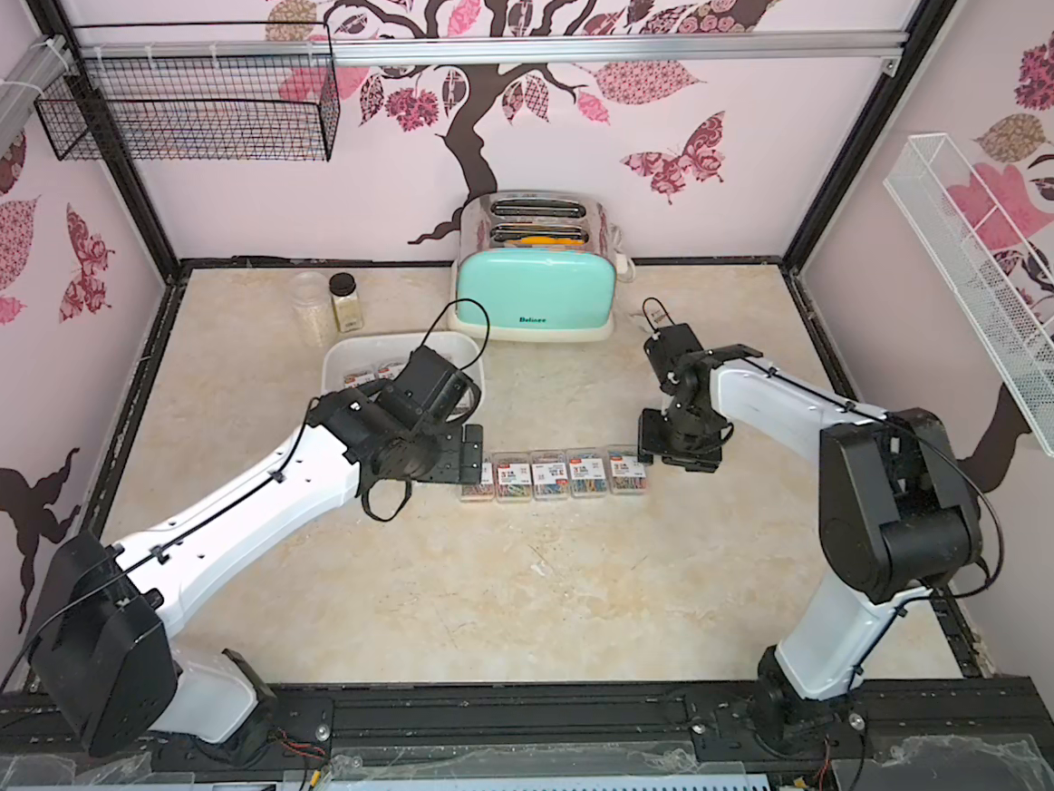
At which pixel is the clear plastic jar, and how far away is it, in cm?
(313, 307), 104.8 cm
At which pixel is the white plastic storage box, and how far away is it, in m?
(343, 366), 1.024 m
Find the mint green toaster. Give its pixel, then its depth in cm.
(537, 265), 99.3 cm
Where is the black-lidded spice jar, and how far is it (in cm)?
(349, 312), 109.2 cm
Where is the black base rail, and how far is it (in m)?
(967, 756), 0.736 m
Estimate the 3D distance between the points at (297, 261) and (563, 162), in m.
0.534
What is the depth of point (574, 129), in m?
1.073
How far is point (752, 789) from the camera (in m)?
0.719
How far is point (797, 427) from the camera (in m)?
0.576
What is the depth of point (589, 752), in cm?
73.9
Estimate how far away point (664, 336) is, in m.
0.808
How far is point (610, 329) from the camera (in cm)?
110.3
